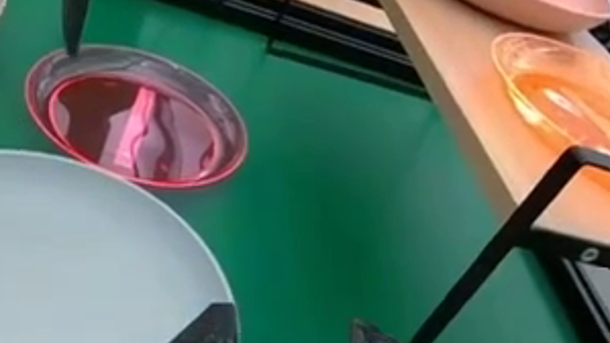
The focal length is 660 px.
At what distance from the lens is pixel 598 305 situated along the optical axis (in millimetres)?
483

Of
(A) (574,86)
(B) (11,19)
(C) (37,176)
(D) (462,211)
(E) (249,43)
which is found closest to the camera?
(C) (37,176)

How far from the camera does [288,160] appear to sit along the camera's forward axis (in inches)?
19.57

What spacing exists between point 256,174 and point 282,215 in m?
0.041

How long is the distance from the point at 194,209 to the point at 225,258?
0.042 m

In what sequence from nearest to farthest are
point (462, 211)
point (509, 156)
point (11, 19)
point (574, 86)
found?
1. point (509, 156)
2. point (574, 86)
3. point (11, 19)
4. point (462, 211)

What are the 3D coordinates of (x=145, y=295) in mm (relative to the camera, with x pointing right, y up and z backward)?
(-82, -63, -331)

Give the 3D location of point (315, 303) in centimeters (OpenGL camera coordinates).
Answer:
(0.5, -7.8, -38.9)

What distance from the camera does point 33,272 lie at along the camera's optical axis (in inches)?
12.26

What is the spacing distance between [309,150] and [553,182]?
0.911 ft

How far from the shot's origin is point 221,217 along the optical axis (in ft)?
1.362

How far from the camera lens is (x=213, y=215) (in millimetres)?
411

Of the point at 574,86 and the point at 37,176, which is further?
the point at 574,86

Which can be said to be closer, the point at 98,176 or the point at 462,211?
the point at 98,176

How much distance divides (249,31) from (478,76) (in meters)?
0.319

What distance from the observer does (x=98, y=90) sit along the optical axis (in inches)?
18.02

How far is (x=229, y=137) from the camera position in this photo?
477mm

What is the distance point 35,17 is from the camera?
50.2 centimetres

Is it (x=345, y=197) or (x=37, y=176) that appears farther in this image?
(x=345, y=197)

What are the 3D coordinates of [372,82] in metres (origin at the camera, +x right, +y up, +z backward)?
(0.062, 0.085, -0.665)

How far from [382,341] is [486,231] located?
1.523ft

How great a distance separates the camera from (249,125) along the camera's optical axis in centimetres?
51.0

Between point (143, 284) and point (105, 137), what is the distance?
0.128m
